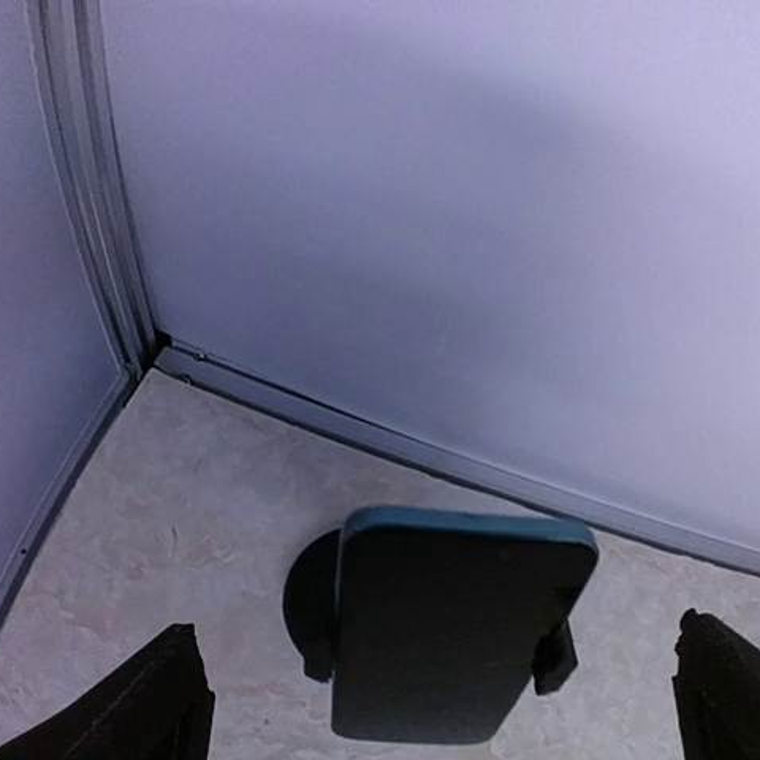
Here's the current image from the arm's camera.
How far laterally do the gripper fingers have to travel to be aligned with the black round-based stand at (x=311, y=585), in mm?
Left: 82 mm
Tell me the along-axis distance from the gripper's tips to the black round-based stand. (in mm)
192 mm
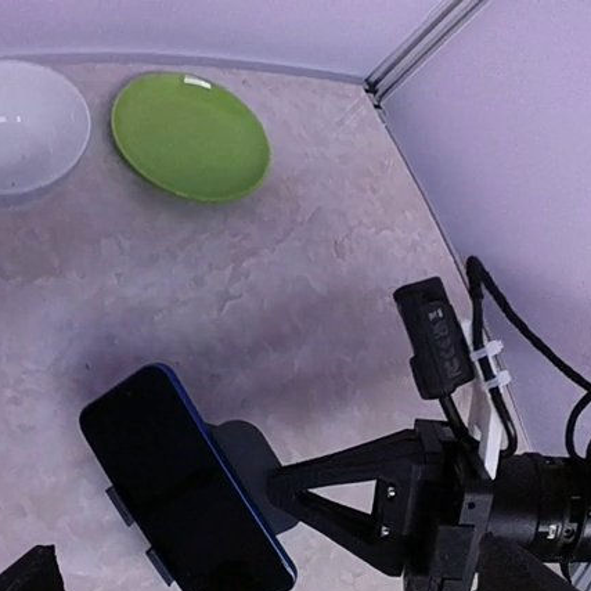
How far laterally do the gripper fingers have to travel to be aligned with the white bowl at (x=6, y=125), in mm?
Left: 191 mm
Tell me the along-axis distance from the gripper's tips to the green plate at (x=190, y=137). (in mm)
385 mm
